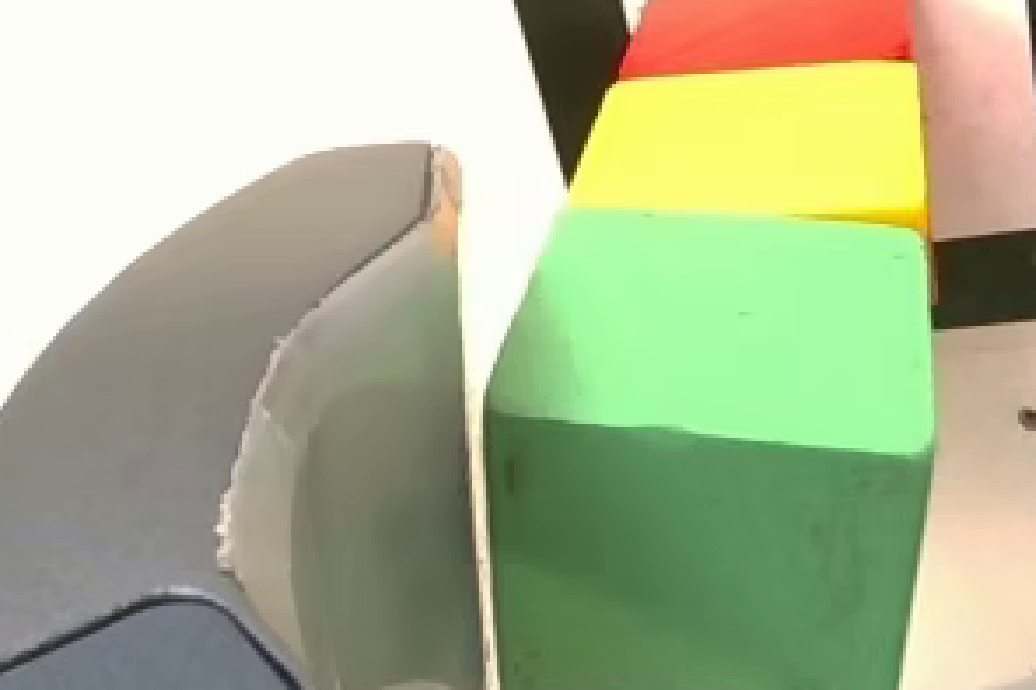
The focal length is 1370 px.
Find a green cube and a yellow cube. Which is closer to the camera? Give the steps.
Green cube: at (775, 572), depth ≈ 10.9 cm
Yellow cube: at (820, 141), depth ≈ 15.8 cm
Compare the depths: 10.9 < 15.8
Closer to the camera: green cube
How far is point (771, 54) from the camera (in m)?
0.187
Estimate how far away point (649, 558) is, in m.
0.112
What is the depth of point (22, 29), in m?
0.259
